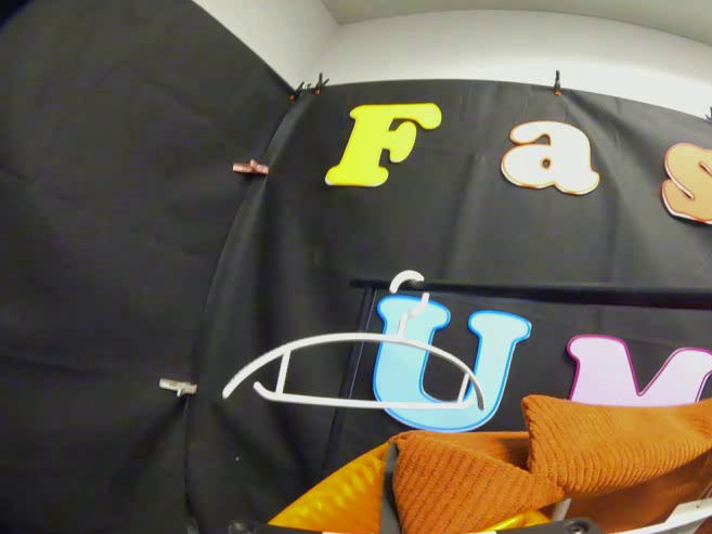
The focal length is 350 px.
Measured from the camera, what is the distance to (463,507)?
78mm

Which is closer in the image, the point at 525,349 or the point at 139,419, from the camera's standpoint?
the point at 525,349

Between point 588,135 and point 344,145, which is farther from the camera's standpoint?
point 344,145

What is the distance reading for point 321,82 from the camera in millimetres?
1113

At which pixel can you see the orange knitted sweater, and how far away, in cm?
(581, 452), 8.9 cm

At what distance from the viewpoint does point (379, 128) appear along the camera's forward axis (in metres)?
0.90

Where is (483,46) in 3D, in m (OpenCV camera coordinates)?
(0.553, -1.225, 1.265)

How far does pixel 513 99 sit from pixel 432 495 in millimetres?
1003

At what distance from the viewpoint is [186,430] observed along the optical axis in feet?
2.85

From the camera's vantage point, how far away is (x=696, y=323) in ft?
1.45

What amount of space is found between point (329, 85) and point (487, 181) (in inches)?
29.72

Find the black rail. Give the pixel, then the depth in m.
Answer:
(645, 297), 0.161 m

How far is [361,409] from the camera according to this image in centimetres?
72.7

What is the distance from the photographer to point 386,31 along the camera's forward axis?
1585 mm

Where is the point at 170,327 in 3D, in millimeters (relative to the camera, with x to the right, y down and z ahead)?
(-520, 180, 853)

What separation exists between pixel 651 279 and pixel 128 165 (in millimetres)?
1227

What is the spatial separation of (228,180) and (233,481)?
1026 mm

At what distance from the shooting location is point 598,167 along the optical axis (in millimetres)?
626

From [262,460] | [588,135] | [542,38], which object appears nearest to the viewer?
[588,135]
